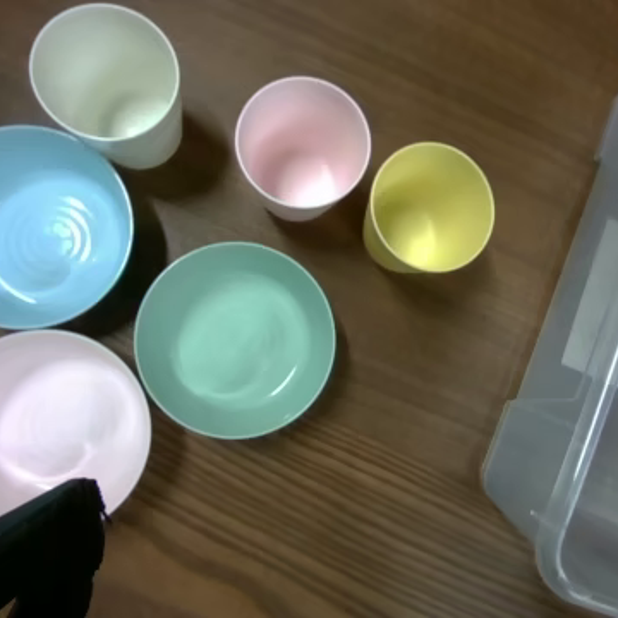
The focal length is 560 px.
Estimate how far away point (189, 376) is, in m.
0.37
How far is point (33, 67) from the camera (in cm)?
29.4
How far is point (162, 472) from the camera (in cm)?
36.5
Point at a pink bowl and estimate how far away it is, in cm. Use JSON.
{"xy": [38, 421], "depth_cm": 35.3}
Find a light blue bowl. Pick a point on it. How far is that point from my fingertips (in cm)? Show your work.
Where the fingertips would meet: pixel (367, 508), depth ≈ 9.5 cm
Light blue bowl: pixel (23, 208), depth ≈ 35.9 cm
Forward = object depth - fingertip depth = 35.9 - 9.5 = 26.4 cm
Right of the fingertips ≈ -22.6 cm
Down from the fingertips ≈ -10.0 cm
Distance = √(forward² + right² + down²) = √(26.4² + (-22.6)² + (-10.0)²) = 36.2 cm
